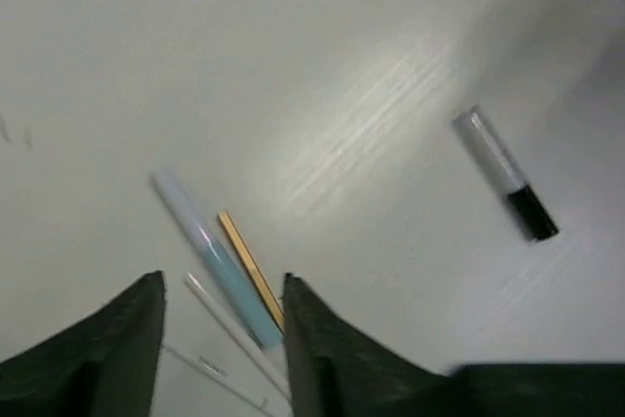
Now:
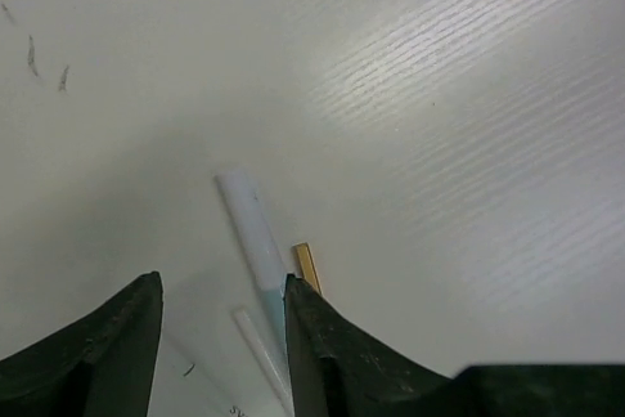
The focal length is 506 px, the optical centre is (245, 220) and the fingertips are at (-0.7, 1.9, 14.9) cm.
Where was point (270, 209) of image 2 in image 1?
[193, 192]
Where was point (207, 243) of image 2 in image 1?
[151, 228]
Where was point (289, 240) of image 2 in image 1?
[213, 211]
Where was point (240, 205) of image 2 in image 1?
[172, 194]
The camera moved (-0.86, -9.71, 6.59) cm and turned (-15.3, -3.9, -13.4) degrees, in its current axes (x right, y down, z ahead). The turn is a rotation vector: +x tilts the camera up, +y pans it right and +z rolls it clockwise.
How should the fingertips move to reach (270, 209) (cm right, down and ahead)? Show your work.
In image 1: (193, 192)
Lens distortion: small
With the camera's turn undone = (193, 192) rotated by (15.3, 3.9, 13.4) degrees = (250, 45)
Parallax in y = 45 - 209 = -164 px
Pixels from centre = 45 - 220 = -175 px
Depth = (focal length · move down - pixels from centre · move ahead) / parallax = (506 · (-9.71) - (-175) · 6.59) / (-164) = (-4913.26 - (-1153.25)) / (-164) = -3760.01 / (-164) = 22.9 cm
Right of the camera = (x - centre x) · depth / focal length = (270 - 245) · 22.9 / 506 = 1.1 cm
Down from the camera = (y - centre y) · depth / focal length = (209 - 220) · 22.9 / 506 = -0.5 cm
Offset = (right, down, depth) - fingertips = (1.1, -0.5, 22.9) - (-0.7, 1.9, 14.9) = (1.8, -2.4, 8.0) cm
Would closing now pinch that exact spot? no
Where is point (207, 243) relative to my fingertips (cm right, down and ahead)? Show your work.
In image 1: (151, 228)
Lens distortion: small
With the camera's turn undone = (151, 228) rotated by (15.3, 3.9, 13.4) degrees = (200, 73)
Parallax in y = 73 - 243 = -170 px
Pixels from centre = 73 - 220 = -147 px
Depth = (focal length · move down - pixels from centre · move ahead) / parallax = (506 · (-9.71) - (-147) · 6.59) / (-170) = (-4913.26 - (-968.73)) / (-170) = -3944.53 / (-170) = 23.2 cm
Right of the camera = (x - centre x) · depth / focal length = (207 - 245) · 23.2 / 506 = -1.7 cm
Down from the camera = (y - centre y) · depth / focal length = (243 - 220) · 23.2 / 506 = 1.1 cm
Offset = (right, down, depth) - fingertips = (-1.7, 1.1, 23.2) - (-0.7, 1.9, 14.9) = (-1.0, -0.8, 8.3) cm
Would closing now pinch that exact spot? no
